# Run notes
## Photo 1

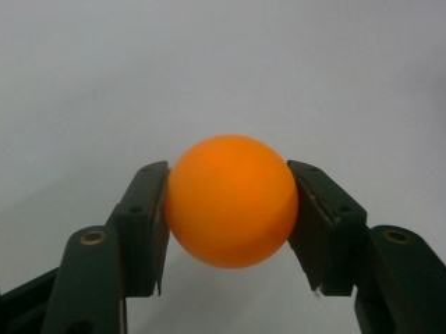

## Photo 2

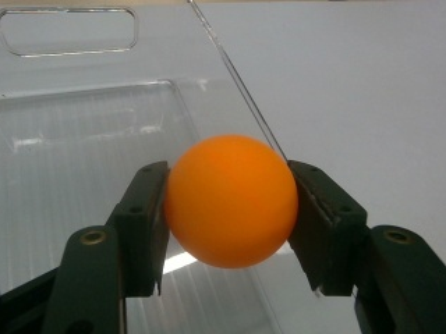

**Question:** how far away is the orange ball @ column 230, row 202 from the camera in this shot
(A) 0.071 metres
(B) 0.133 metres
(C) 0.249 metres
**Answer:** (A)

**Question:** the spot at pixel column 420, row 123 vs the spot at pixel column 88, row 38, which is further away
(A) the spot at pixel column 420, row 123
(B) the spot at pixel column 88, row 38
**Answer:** (A)

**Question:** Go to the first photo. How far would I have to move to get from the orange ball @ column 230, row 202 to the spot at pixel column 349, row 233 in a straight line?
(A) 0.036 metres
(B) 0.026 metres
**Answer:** (B)

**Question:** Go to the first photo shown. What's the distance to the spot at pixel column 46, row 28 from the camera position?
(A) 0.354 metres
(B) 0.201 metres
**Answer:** (B)

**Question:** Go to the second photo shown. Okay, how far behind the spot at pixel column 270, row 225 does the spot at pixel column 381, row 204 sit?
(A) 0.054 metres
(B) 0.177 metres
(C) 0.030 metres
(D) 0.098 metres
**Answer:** (B)

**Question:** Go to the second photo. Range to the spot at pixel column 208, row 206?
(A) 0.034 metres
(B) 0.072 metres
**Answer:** (B)

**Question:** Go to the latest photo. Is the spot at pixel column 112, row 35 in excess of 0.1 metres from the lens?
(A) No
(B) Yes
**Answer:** (B)

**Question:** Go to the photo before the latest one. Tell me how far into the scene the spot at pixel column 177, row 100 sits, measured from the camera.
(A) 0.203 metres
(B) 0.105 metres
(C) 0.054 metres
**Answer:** (A)

